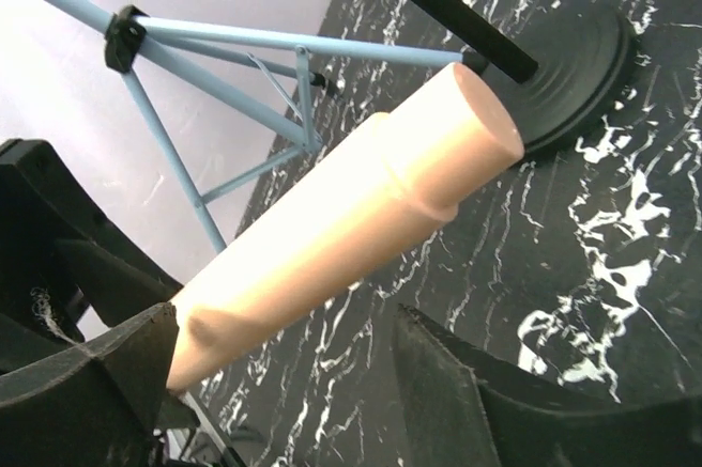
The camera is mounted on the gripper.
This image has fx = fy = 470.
For the longest reach from an image edge to the black holder at column 558, row 75, should the arm enter from the left or right edge?
(1) right (2) left
(2) left
Suppose you stand behind the camera facing the same way. Which shoulder, right or left, is the black holder at column 558, row 75 farther from?
(1) left (2) right
(1) left
